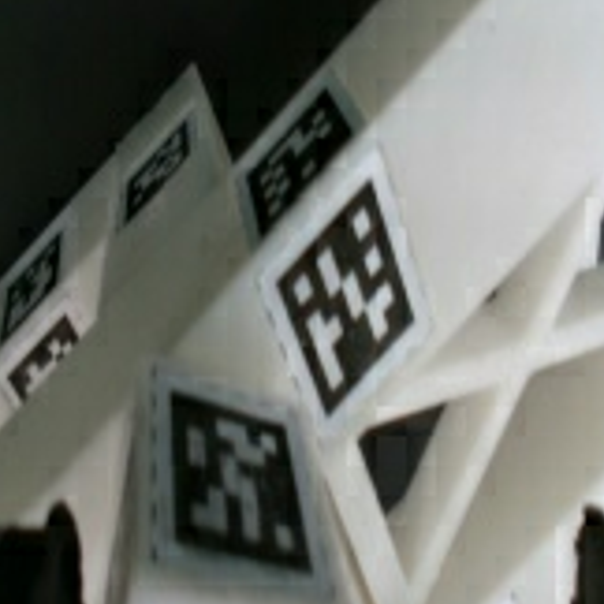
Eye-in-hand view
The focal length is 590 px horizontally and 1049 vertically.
Q1. Depth to the point at (x=352, y=315), please. Round it. Don't use digits.
A1. Ten centimetres.

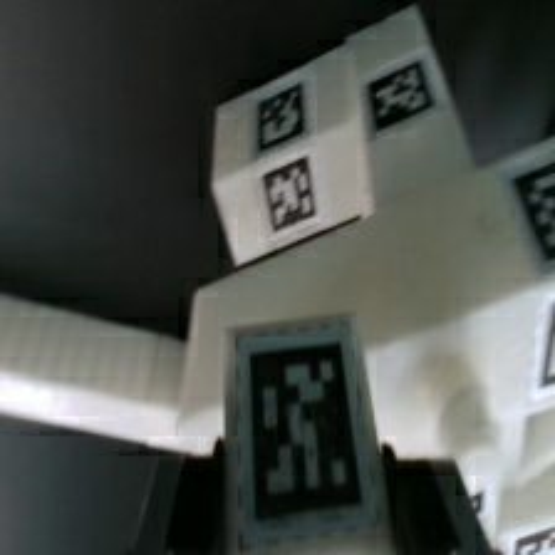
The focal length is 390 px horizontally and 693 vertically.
Q2. Depth to the point at (x=533, y=80), please. Round it. Don't use digits.
A2. Eighteen centimetres.

